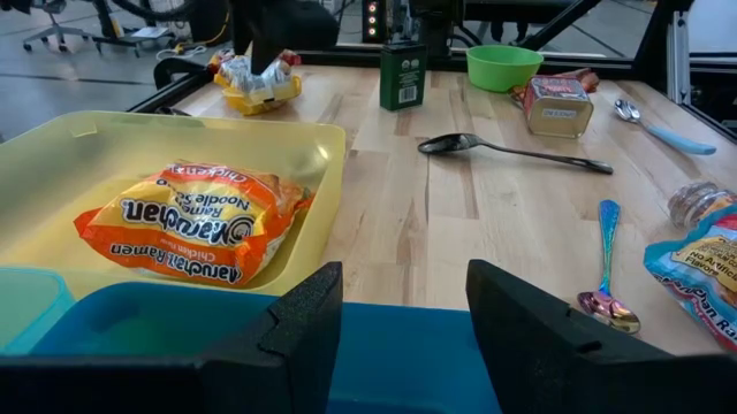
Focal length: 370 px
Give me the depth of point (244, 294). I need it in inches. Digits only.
6.5

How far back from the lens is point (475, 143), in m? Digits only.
0.421

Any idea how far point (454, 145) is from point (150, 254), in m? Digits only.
0.312

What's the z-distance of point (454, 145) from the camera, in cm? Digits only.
41.7

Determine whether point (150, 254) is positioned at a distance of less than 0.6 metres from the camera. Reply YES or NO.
YES

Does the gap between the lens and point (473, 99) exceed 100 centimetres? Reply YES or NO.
NO

